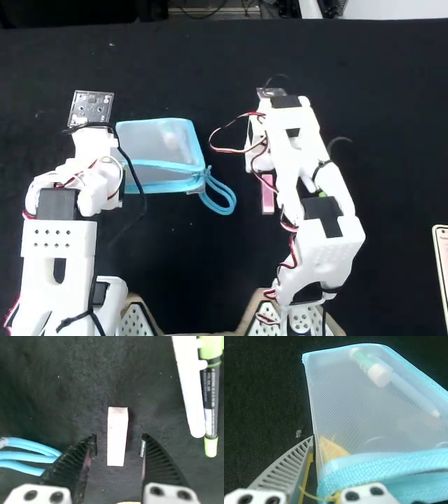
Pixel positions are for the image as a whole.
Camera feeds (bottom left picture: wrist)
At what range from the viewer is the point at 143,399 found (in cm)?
12.6

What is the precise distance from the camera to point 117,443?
0.459ft

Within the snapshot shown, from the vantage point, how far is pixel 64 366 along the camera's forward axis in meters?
0.113

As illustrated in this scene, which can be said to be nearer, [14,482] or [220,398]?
[220,398]

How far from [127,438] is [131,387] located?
0.054 m

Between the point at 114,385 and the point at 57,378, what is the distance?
0.139 feet

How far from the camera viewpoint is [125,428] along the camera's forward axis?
12.9 cm

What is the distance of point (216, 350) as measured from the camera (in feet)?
0.306

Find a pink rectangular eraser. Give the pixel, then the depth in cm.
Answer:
(117,435), 13.4 cm

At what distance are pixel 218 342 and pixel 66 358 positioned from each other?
0.094 meters

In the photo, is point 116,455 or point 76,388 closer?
point 76,388

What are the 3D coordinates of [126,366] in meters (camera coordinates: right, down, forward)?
(0.011, -0.036, 0.111)

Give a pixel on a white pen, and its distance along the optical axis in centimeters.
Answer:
[189, 385], 10.8 centimeters

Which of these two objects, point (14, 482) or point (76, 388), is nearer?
point (76, 388)

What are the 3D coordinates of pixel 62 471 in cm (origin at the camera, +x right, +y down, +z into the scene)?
(-2.7, 3.0, 9.1)

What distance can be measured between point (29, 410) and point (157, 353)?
0.364 feet

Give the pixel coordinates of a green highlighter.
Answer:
(210, 396)

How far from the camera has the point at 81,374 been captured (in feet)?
0.380

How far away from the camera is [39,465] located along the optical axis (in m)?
0.183

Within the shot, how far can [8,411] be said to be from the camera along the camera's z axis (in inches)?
5.44
